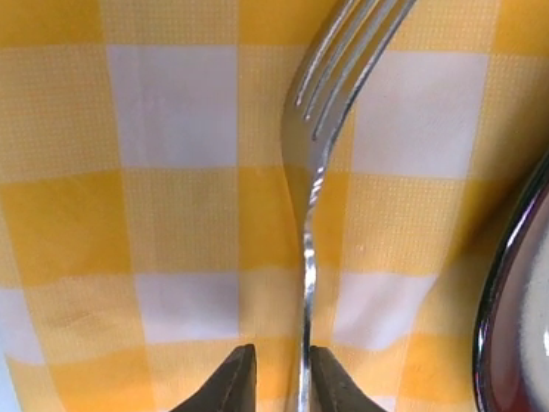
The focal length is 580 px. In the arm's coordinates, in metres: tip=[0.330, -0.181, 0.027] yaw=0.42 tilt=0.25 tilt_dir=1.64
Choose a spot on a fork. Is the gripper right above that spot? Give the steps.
Fork: pixel (350, 43)
Spot straight below the gripper: (277, 336)
Offset right in the image ≈ 0.014 m
Offset up in the image ≈ 0.076 m
Image right, in the arm's axes = (cos(yaw), sin(yaw)) = (cos(0.42), sin(0.42)) = (0.913, 0.408)
Image up, in the arm's axes = (-sin(yaw), cos(yaw)) = (-0.408, 0.913)
Move = offset right × image right + offset up × image up = 0.014 × (0.913, 0.408) + 0.076 × (-0.408, 0.913) = (-0.018, 0.075) m
Goal = tip + move = (0.330, -0.181) + (-0.018, 0.075) = (0.312, -0.106) m
Length of the move = √((-0.018)² + 0.075²) = 0.077 m
Lined up (within 0.02 m)? 0.077 ≥ 0.02, so no
